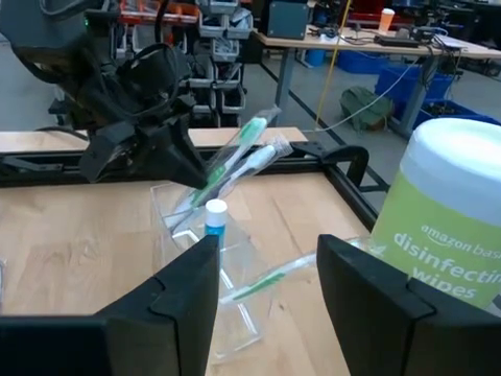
Measured left/right from the fingertips, the blue white-capped tube sits 30 mm to the left.
The blue white-capped tube is at a depth of 343 mm.
